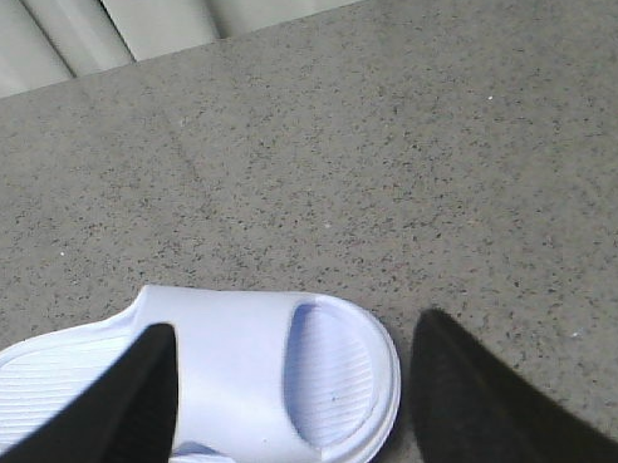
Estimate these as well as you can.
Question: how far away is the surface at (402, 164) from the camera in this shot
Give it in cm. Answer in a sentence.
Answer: The surface at (402, 164) lies at roughly 40.6 centimetres from the camera.

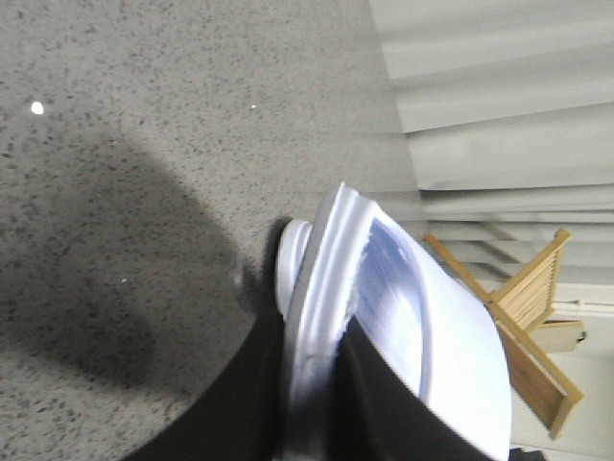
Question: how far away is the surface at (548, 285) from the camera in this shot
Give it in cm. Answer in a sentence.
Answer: The surface at (548, 285) lies at roughly 107.1 centimetres from the camera.

